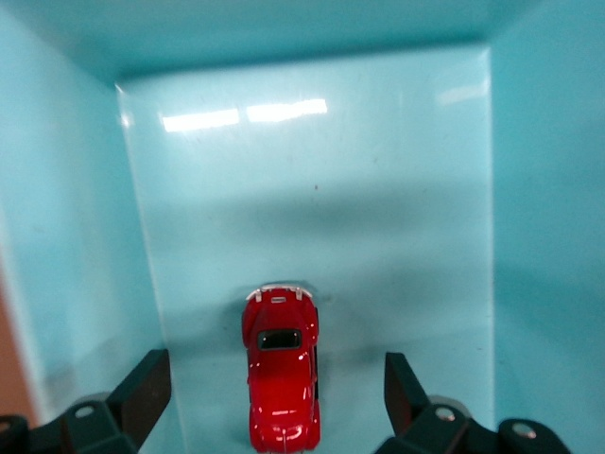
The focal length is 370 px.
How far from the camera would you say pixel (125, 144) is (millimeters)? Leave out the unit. 204
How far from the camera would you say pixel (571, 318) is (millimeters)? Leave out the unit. 176
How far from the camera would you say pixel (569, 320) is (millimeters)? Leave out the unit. 178
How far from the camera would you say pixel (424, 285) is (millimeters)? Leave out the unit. 231
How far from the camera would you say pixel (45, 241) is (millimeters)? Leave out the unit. 143
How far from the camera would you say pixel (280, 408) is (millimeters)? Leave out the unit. 183
